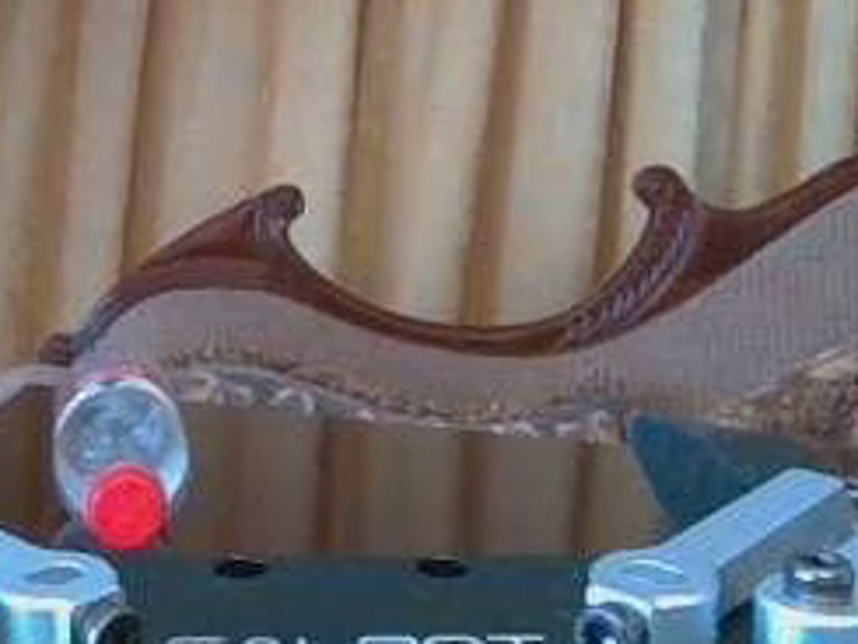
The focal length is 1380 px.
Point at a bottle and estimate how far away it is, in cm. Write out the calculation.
Location: (124, 456)
Edges: (54, 463), (190, 463)
Apparent size = 190 - 54 = 136 px
Actual size ~ 6.1 cm
Distance from the camera = focal length * actual size / apparent size = 1380 * 6.1 / 136 = 61.9 cm
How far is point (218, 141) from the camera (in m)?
2.624
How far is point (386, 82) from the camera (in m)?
2.616
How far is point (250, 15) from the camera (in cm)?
261.8
